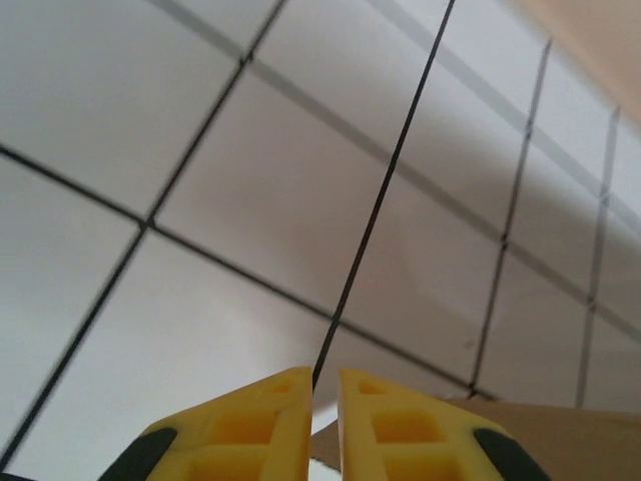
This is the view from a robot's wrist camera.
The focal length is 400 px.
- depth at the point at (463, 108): 27 cm
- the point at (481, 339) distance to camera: 24 cm
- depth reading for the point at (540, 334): 27 cm
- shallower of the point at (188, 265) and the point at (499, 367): the point at (188, 265)
